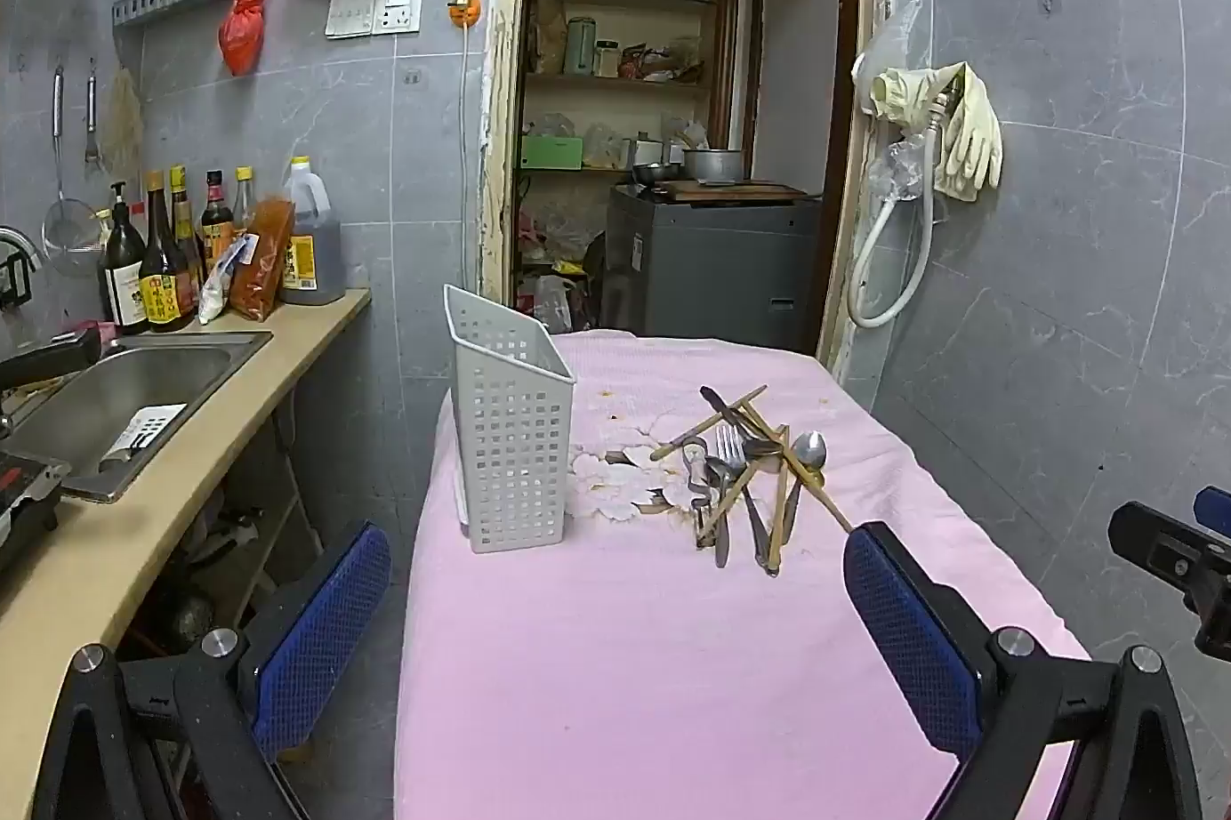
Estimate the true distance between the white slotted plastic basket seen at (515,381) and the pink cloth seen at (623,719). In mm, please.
208
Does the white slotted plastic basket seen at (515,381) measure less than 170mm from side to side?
Yes
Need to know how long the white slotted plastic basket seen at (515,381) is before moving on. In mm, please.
182
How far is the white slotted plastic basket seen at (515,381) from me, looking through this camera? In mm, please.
324
